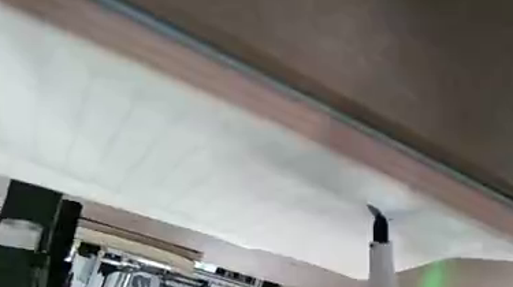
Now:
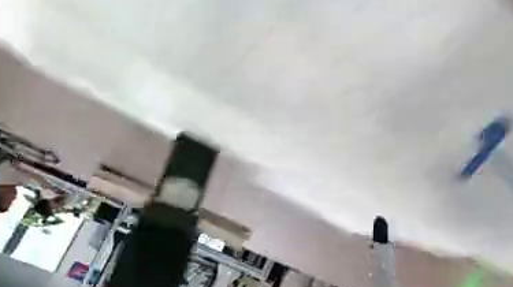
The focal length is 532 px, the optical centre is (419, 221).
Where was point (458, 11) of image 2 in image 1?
[8, 37]
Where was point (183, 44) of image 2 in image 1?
out of view
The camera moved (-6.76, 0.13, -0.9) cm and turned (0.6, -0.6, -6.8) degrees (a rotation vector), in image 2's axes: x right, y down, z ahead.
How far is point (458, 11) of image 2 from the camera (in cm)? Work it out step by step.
Same point in image 1: (8, 37)
Lens distortion: small
With the camera's turn undone = (8, 37) rotated by (-0.6, 0.6, 6.8) degrees = (42, -2)
Shift in x = 42 - 458 = -416 px
Pixels from centre = 42 - 419 = -377 px
Depth = (focal length * move right - pixels from centre * move ahead) / shift = (532 * (-6.76) - (-377) * (-0.9)) / (-416) = (-3596.32 - 339.3) / (-416) = -3935.62 / (-416) = 9.5 cm
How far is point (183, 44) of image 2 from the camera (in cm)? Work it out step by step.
Same point in image 1: out of view, so can't triangulate
Depth by eye ≈ 15.0 cm
